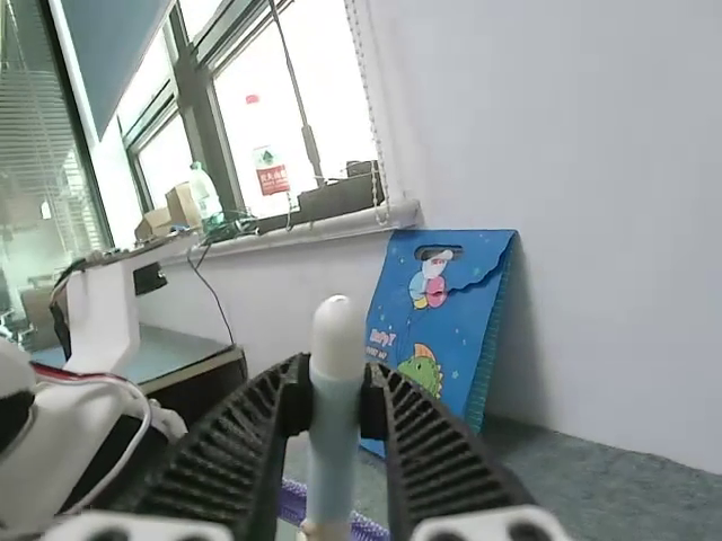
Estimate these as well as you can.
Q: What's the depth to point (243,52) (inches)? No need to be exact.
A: ~45 inches
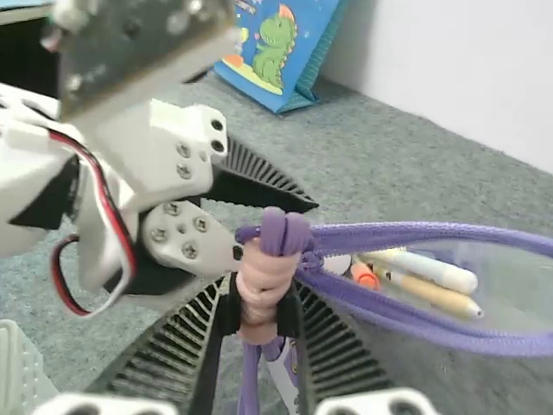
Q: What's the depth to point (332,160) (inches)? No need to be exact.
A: ~18 inches
